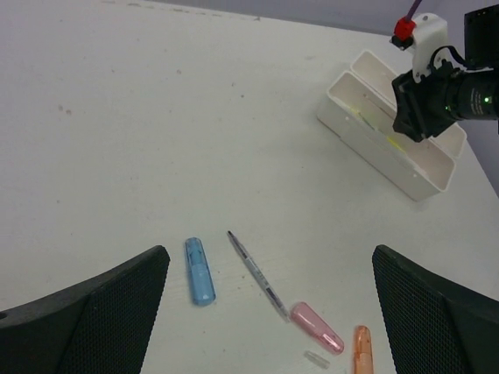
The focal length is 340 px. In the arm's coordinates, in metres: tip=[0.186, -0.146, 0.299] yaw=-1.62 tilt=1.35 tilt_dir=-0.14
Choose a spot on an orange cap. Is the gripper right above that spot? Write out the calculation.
Orange cap: at (363, 357)
Where the gripper would land: (184, 348)
Offset right in the picture ≈ 0.233 m
Offset up in the picture ≈ -0.005 m
Picture right, in the arm's axes = (cos(yaw), sin(yaw)) = (cos(-1.62), sin(-1.62)) = (-0.049, -0.999)
Picture up, in the arm's axes = (-sin(yaw), cos(yaw)) = (0.999, -0.049)
Move = offset right * picture right + offset up * picture up = 0.233 * (-0.049, -0.999) + (-0.005) * (0.999, -0.049) = (-0.016, -0.233) m
Goal = tip + move = (0.186, -0.146) + (-0.016, -0.233) = (0.170, -0.379) m
Distance to move = sqrt((-0.016)^2 + (-0.233)^2) = 0.234 m
Lined up (within 0.02 m)? 0.234 >= 0.02, so no
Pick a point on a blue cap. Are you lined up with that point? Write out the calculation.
Blue cap: at (200, 270)
Where the gripper would land: (184, 348)
Offset right in the picture ≈ 0.006 m
Offset up in the picture ≈ 0.088 m
Picture right, in the arm's axes = (cos(yaw), sin(yaw)) = (cos(-1.62), sin(-1.62)) = (-0.049, -0.999)
Picture up, in the arm's axes = (-sin(yaw), cos(yaw)) = (0.999, -0.049)
Move = offset right * picture right + offset up * picture up = 0.006 * (-0.049, -0.999) + 0.088 * (0.999, -0.049) = (0.088, -0.010) m
Goal = tip + move = (0.186, -0.146) + (0.088, -0.010) = (0.274, -0.156) m
Distance to move = sqrt(0.088^2 + (-0.010)^2) = 0.089 m
Lined up (within 0.02 m)? 0.089 >= 0.02, so no
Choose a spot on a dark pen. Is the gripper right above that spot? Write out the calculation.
Dark pen: at (257, 274)
Where the gripper would land: (184, 348)
Offset right in the picture ≈ 0.082 m
Offset up in the picture ≈ 0.095 m
Picture right, in the arm's axes = (cos(yaw), sin(yaw)) = (cos(-1.62), sin(-1.62)) = (-0.049, -0.999)
Picture up, in the arm's axes = (-sin(yaw), cos(yaw)) = (0.999, -0.049)
Move = offset right * picture right + offset up * picture up = 0.082 * (-0.049, -0.999) + 0.095 * (0.999, -0.049) = (0.091, -0.087) m
Goal = tip + move = (0.186, -0.146) + (0.091, -0.087) = (0.277, -0.233) m
Distance to move = sqrt(0.091^2 + (-0.087)^2) = 0.126 m
Lined up (within 0.02 m)? 0.126 >= 0.02, so no
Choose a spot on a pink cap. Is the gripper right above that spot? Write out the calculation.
Pink cap: at (317, 328)
Where the gripper would land: (184, 348)
Offset right in the picture ≈ 0.167 m
Offset up in the picture ≈ 0.030 m
Picture right, in the arm's axes = (cos(yaw), sin(yaw)) = (cos(-1.62), sin(-1.62)) = (-0.049, -0.999)
Picture up, in the arm's axes = (-sin(yaw), cos(yaw)) = (0.999, -0.049)
Move = offset right * picture right + offset up * picture up = 0.167 * (-0.049, -0.999) + 0.030 * (0.999, -0.049) = (0.022, -0.168) m
Goal = tip + move = (0.186, -0.146) + (0.022, -0.168) = (0.208, -0.314) m
Distance to move = sqrt(0.022^2 + (-0.168)^2) = 0.169 m
Lined up (within 0.02 m)? 0.169 >= 0.02, so no
